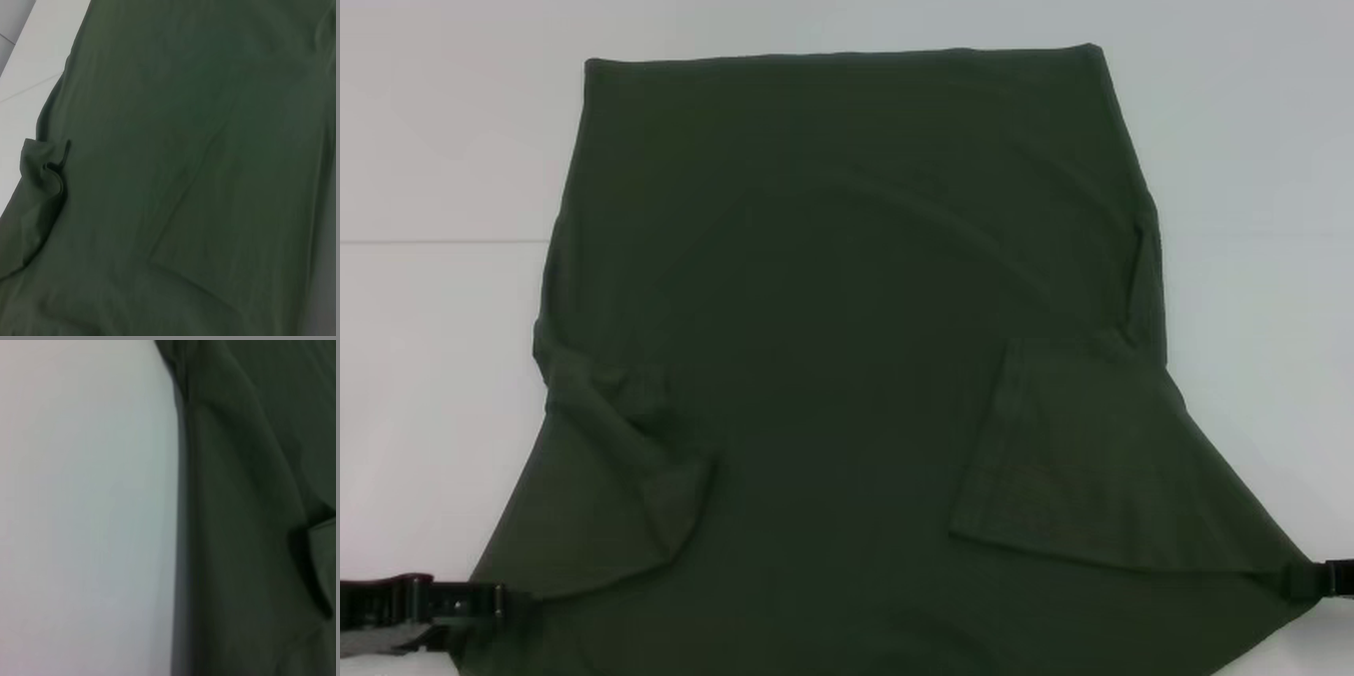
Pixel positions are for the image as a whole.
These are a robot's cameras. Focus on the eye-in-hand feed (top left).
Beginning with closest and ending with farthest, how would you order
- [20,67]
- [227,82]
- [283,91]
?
1. [283,91]
2. [227,82]
3. [20,67]

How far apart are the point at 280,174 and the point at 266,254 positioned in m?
0.06

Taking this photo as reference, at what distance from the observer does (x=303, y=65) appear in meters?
0.32

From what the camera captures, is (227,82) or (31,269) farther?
(31,269)

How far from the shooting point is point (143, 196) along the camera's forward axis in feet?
1.29

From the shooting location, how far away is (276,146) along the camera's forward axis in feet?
1.00

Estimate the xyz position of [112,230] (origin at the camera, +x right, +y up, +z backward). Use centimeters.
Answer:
(-5.2, -5.9, -40.3)

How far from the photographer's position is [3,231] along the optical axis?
1.828ft

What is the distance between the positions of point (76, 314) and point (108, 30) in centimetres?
41.9

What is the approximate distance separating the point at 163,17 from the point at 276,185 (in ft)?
1.06

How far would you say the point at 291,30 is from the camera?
0.35 metres

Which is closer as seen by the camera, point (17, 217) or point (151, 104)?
point (151, 104)

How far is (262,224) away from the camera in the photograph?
283mm

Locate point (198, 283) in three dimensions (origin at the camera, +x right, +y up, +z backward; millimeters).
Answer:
(22, -82, -302)

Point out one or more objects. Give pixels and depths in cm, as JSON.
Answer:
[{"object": "shirt", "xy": [203, 161], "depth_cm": 35.3}]

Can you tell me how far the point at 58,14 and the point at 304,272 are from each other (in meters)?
0.77

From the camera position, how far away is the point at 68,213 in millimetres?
474

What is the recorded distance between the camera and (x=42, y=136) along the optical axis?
62.6cm
